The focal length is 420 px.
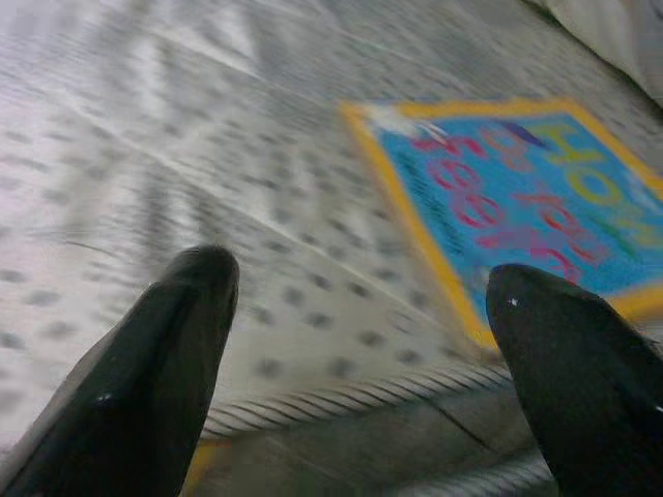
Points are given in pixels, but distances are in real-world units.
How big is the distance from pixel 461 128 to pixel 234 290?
0.708 feet

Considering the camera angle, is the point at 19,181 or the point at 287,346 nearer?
the point at 287,346

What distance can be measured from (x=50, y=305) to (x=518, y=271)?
0.168m

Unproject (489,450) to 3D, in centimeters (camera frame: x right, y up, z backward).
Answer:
(6.8, -9.1, -18.6)

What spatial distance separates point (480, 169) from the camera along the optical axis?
0.806 feet

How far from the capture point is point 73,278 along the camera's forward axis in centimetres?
17.1

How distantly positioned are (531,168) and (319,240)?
146mm

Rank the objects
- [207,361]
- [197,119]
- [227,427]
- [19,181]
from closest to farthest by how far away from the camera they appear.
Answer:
1. [207,361]
2. [227,427]
3. [19,181]
4. [197,119]

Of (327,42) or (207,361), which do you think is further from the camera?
(327,42)

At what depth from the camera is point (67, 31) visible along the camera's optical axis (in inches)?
11.31

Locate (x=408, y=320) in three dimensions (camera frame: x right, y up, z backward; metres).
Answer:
(0.031, -0.031, -0.179)

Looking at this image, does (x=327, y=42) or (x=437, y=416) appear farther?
(x=327, y=42)

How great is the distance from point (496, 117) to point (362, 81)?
3.80 inches

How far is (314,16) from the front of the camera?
354mm

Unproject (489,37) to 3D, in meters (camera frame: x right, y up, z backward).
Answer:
(0.141, 0.193, -0.386)

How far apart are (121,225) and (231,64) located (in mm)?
153

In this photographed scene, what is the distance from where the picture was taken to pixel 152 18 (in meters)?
0.313

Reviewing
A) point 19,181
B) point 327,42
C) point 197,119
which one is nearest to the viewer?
point 19,181

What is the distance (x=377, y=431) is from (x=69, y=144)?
0.208 metres

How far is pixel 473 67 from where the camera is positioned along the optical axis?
341 millimetres

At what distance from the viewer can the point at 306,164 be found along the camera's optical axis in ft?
0.765

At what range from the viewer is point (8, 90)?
24.0 cm

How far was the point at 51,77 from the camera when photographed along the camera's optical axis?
25.3 centimetres
